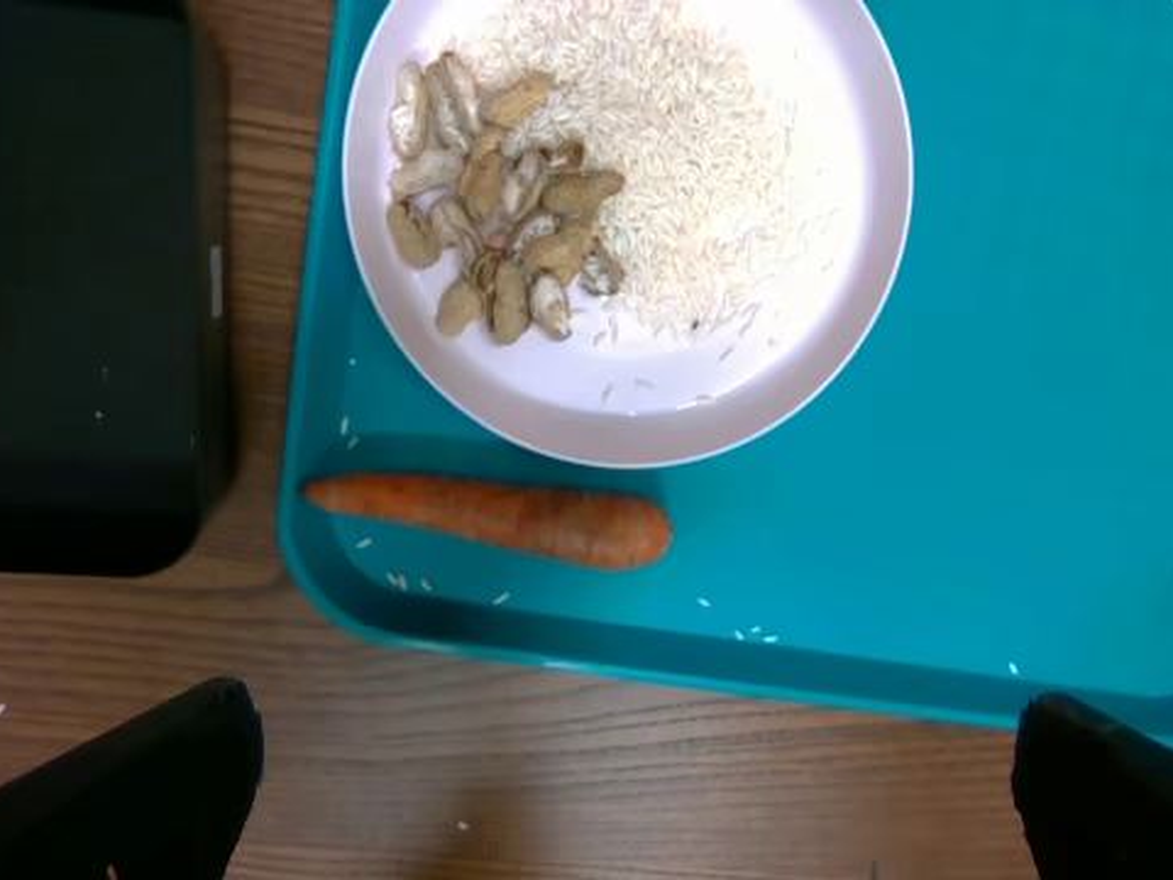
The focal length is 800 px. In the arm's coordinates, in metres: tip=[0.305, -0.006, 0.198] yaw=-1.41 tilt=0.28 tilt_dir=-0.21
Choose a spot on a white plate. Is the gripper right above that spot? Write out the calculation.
White plate: at (646, 402)
Spot straight below the gripper: (581, 434)
Gap right in the image ≈ 0.023 m
Gap up in the image ≈ 0.011 m
Image right, in the arm's axes = (cos(yaw), sin(yaw)) = (cos(-1.41), sin(-1.41)) = (0.160, -0.987)
Image up, in the arm's axes = (-sin(yaw), cos(yaw)) = (0.987, 0.160)
Move = gap right × image right + gap up × image up = 0.023 × (0.160, -0.987) + 0.011 × (0.987, 0.160) = (0.015, -0.021) m
Target = tip + move = (0.305, -0.006) + (0.015, -0.021) = (0.320, -0.027) m
Distance to move = √(0.015² + (-0.021)²) = 0.026 m
Lined up (within 0.02 m)? 0.026 ≥ 0.02, so no
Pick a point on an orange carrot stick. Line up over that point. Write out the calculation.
Orange carrot stick: at (597, 529)
Spot straight below the gripper: (581, 434)
Gap right in the image ≈ 0.004 m
Gap up in the image ≈ -0.029 m
Image right, in the arm's axes = (cos(yaw), sin(yaw)) = (cos(-1.41), sin(-1.41)) = (0.160, -0.987)
Image up, in the arm's axes = (-sin(yaw), cos(yaw)) = (0.987, 0.160)
Move = gap right × image right + gap up × image up = 0.004 × (0.160, -0.987) + (-0.029) × (0.987, 0.160) = (-0.028, -0.009) m
Target = tip + move = (0.305, -0.006) + (-0.028, -0.009) = (0.277, -0.015) m
Distance to move = √((-0.028)² + (-0.009)²) = 0.029 m
Lined up before moving (within 0.02 m)? 0.029 ≥ 0.02, so no
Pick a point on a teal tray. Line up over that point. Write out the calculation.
Teal tray: at (1042, 512)
Spot straight below the gripper: (581, 434)
Gap right in the image ≈ 0.186 m
Gap up in the image ≈ -0.035 m
Image right, in the arm's axes = (cos(yaw), sin(yaw)) = (cos(-1.41), sin(-1.41)) = (0.160, -0.987)
Image up, in the arm's axes = (-sin(yaw), cos(yaw)) = (0.987, 0.160)
Move = gap right × image right + gap up × image up = 0.186 × (0.160, -0.987) + (-0.035) × (0.987, 0.160) = (-0.005, -0.189) m
Target = tip + move = (0.305, -0.006) + (-0.005, -0.189) = (0.300, -0.195) m
Distance to move = √((-0.005)² + (-0.189)²) = 0.189 m
Lined up before moving (within 0.02 m)? 0.189 ≥ 0.02, so no
